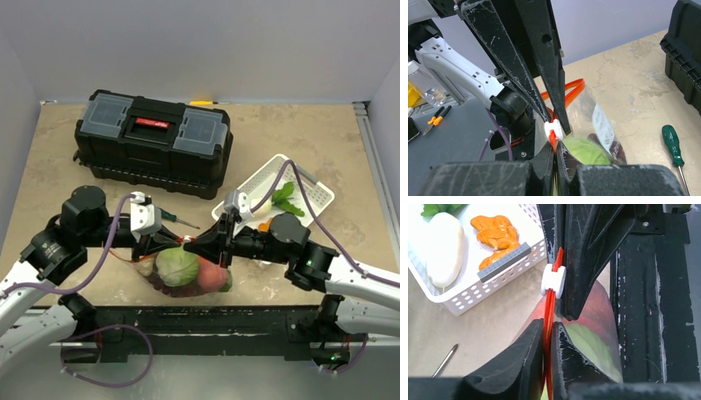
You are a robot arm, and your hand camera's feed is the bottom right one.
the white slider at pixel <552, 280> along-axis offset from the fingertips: 7 millimeters
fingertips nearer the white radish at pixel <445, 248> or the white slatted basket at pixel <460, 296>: The white slatted basket
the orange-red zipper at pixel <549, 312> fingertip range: 22 millimeters
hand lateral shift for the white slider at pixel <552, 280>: Right 3 millimeters
